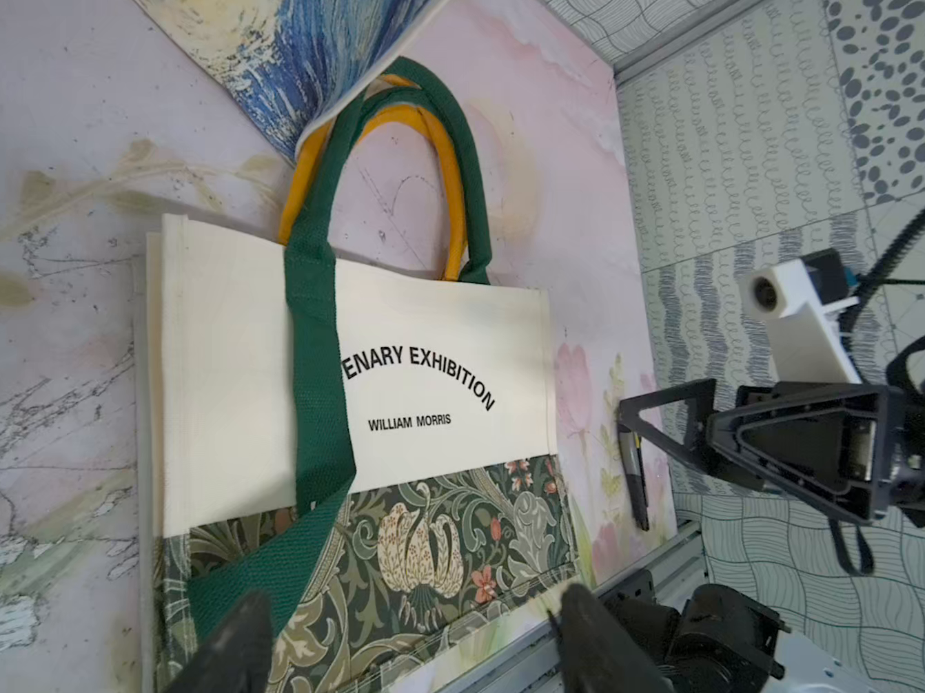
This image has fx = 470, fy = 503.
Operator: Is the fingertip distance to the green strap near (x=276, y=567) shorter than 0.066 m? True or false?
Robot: False
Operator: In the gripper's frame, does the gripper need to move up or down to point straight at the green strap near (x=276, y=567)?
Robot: Down
